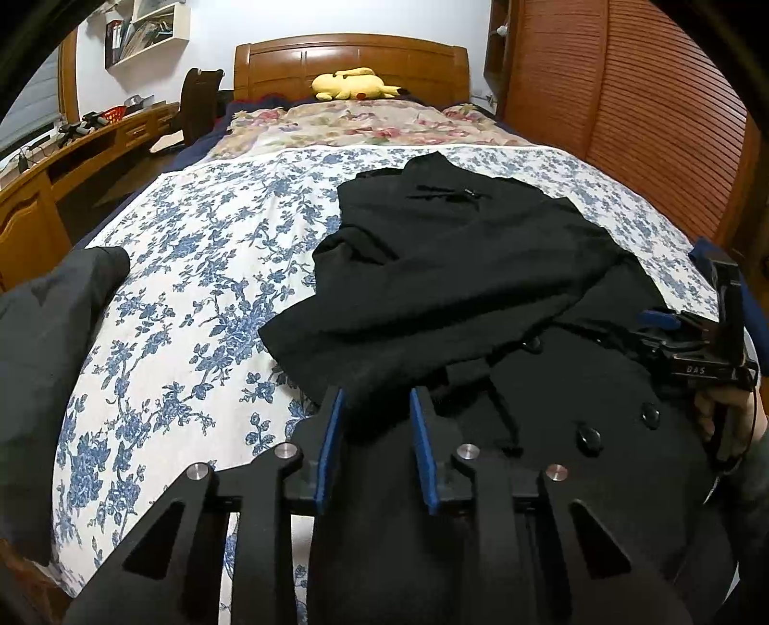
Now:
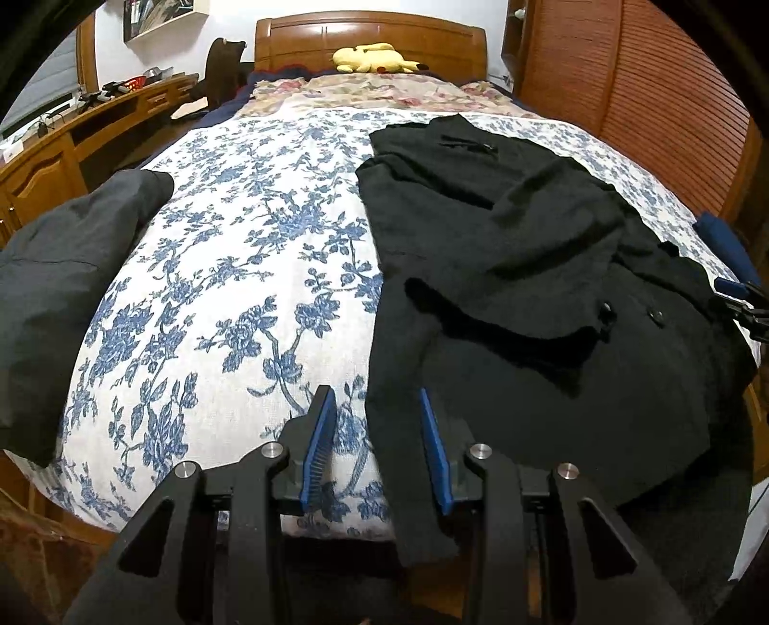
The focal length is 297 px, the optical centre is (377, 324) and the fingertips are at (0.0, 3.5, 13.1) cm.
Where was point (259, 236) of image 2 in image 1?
[205, 352]
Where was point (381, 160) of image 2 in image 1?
[341, 238]
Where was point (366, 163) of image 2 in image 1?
[326, 243]
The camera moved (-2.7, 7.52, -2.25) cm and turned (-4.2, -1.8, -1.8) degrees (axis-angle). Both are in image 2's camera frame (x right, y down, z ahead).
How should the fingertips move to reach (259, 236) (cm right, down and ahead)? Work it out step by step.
Same point in image 1: (205, 352)
Lens distortion: too large to triangulate
Estimated depth ≈ 22.3 cm
Right of the camera ≈ -9.7 cm
Down from the camera ≈ -7.2 cm
Offset = (right, down, depth) − fingertips = (-9.7, -7.2, 22.3) − (0.0, 3.5, 13.1) = (-9.7, -10.7, 9.2) cm
Between the fingers? no
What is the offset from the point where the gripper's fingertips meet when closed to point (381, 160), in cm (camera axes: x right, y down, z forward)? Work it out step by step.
Same point in image 1: (341, 238)
Lens distortion: too large to triangulate
Estimated depth ≈ 29.0 cm
Right of the camera ≈ 0.4 cm
Down from the camera ≈ -17.9 cm
Offset = (right, down, depth) − fingertips = (0.4, -17.9, 29.0) − (0.0, 3.5, 13.1) = (0.4, -21.4, 15.9) cm
Between the fingers? no
